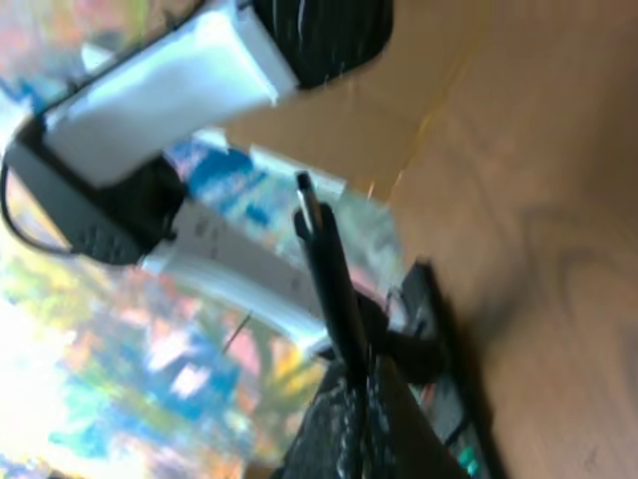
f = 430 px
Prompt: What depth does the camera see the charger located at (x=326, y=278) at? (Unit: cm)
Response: 8.4 centimeters

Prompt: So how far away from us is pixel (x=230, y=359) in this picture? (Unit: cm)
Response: 130.9 centimeters

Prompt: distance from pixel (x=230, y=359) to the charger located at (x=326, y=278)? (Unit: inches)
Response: 51.2 inches

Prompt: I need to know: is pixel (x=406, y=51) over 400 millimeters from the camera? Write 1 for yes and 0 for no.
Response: 1

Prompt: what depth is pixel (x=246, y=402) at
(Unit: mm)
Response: 1399 millimeters

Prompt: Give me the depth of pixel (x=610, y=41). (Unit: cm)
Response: 42.8 centimeters

